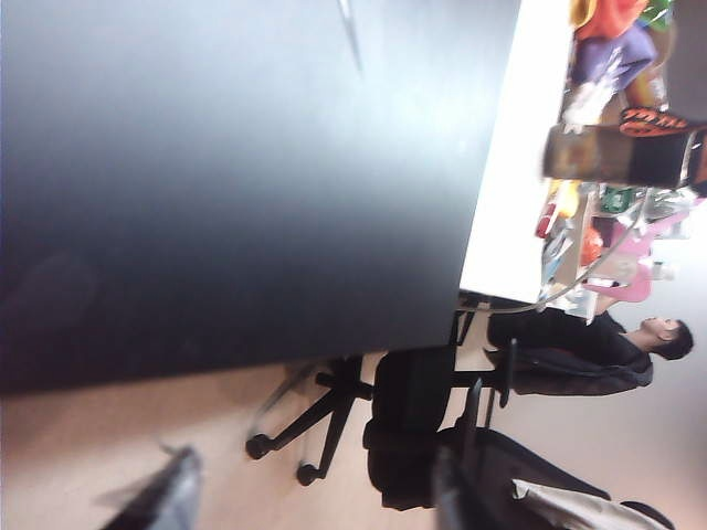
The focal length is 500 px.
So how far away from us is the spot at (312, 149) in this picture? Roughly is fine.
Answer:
~12 cm
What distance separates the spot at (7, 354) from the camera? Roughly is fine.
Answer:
~6 cm
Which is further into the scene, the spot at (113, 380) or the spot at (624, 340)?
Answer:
the spot at (624, 340)
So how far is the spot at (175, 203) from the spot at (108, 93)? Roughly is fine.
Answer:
~2 cm
